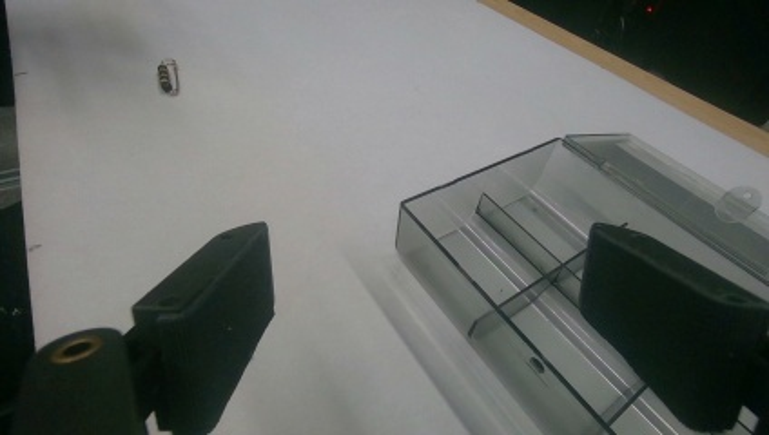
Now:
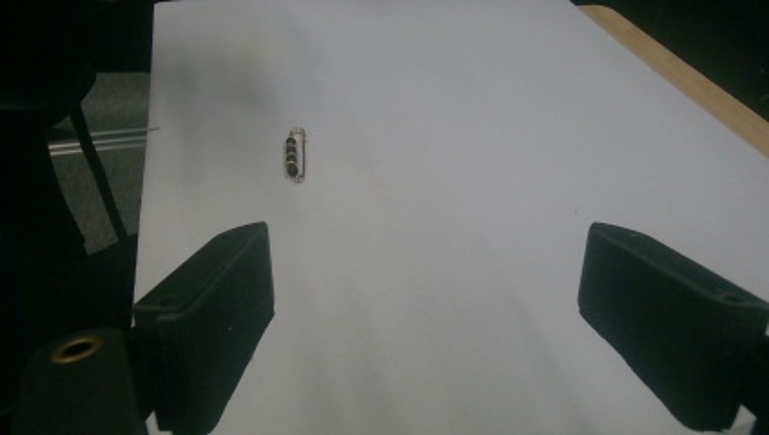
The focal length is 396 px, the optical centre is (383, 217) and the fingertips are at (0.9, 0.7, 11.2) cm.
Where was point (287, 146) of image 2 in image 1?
[159, 71]
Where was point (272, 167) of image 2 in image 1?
[148, 88]
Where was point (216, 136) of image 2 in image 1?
[89, 74]
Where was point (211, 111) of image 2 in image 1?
[80, 57]
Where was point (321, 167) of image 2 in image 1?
[196, 83]
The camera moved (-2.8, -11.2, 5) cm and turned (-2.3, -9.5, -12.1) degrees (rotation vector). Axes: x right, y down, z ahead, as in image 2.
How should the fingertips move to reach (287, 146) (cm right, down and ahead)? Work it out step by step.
Same point in image 1: (159, 71)
Lens distortion: small
With the camera's turn undone = (159, 71) rotated by (2.3, 9.5, 12.1) degrees = (270, 28)
Shift in y = 28 - 146 = -118 px
Pixels from centre = 28 - 217 = -189 px
Depth = (focal length * move down - pixels from centre * move ahead) / shift = (396 * (-11.2) - (-189) * 5) / (-118) = (-4435.2 - (-945)) / (-118) = -3490.2 / (-118) = 29.6 cm
Right of the camera = (x - centre x) * depth / focal length = (287 - 383) * 29.6 / 396 = -7.2 cm
Down from the camera = (y - centre y) * depth / focal length = (146 - 217) * 29.6 / 396 = -5.3 cm
From the fingertips = (right, down, depth) - fingertips = (-7.2, -5.3, 29.6) - (0.9, 0.7, 11.2) = (-8.1, -6.0, 18.4) cm
Between the fingers? no
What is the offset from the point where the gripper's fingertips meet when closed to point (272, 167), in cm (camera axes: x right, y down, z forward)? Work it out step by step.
Same point in image 1: (148, 88)
Lens distortion: small
With the camera's turn undone = (148, 88) rotated by (2.3, 9.5, 12.1) degrees = (257, 43)
Shift in y = 43 - 167 = -124 px
Pixels from centre = 43 - 217 = -174 px
Depth = (focal length * move down - pixels from centre * move ahead) / shift = (396 * (-11.2) - (-174) * 5) / (-124) = (-4435.2 - (-870)) / (-124) = -3565.2 / (-124) = 28.8 cm
Right of the camera = (x - centre x) * depth / focal length = (272 - 383) * 28.8 / 396 = -8.1 cm
Down from the camera = (y - centre y) * depth / focal length = (167 - 217) * 28.8 / 396 = -3.6 cm
From the fingertips = (right, down, depth) - fingertips = (-8.1, -3.6, 28.8) - (0.9, 0.7, 11.2) = (-9.0, -4.3, 17.6) cm
Between the fingers? no
